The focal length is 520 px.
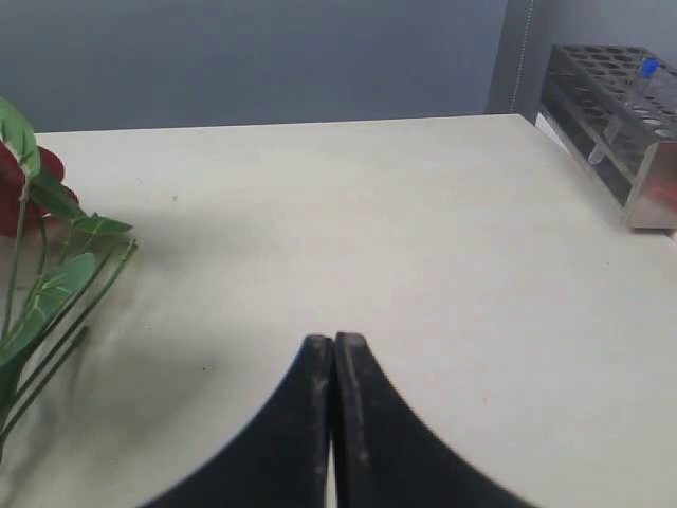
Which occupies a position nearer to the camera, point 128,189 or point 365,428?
point 365,428

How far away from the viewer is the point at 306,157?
0.600 metres

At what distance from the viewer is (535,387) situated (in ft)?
1.080

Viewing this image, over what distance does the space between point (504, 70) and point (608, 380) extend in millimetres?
771

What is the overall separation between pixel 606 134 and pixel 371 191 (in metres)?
0.234

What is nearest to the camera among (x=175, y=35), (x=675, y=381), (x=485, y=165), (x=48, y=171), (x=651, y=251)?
(x=675, y=381)

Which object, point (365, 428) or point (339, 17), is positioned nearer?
point (365, 428)

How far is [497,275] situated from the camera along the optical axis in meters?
0.420

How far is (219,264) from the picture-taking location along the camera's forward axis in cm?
43.5

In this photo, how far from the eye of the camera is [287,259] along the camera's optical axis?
43.9cm

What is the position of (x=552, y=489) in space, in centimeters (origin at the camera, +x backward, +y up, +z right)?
(-27.6, -13.5, 11.3)

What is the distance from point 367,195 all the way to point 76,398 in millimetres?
312

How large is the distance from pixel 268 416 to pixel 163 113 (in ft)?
2.885

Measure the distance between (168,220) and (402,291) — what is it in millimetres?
232

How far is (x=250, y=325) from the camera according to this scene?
37.6cm

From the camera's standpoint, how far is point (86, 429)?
1.004 feet

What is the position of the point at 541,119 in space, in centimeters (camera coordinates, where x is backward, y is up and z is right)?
(-69.2, 14.9, 26.9)

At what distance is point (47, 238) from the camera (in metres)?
0.463

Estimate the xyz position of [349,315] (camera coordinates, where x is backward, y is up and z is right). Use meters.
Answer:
(-0.382, -0.062, 0.009)

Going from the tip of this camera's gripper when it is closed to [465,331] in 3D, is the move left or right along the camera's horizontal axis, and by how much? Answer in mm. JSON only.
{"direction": "right", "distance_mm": 91}

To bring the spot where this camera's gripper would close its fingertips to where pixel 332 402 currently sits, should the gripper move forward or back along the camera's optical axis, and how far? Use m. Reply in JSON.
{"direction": "back", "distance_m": 0.027}

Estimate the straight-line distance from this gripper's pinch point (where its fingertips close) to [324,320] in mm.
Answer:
261

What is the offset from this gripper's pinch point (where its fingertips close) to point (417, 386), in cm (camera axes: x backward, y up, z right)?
(-20.9, -6.6, 5.1)

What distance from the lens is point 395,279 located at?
415mm

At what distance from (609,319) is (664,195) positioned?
5.52 inches

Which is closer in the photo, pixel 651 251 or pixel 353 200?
pixel 651 251

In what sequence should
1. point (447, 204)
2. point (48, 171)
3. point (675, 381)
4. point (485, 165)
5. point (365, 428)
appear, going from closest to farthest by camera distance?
point (365, 428)
point (675, 381)
point (48, 171)
point (447, 204)
point (485, 165)
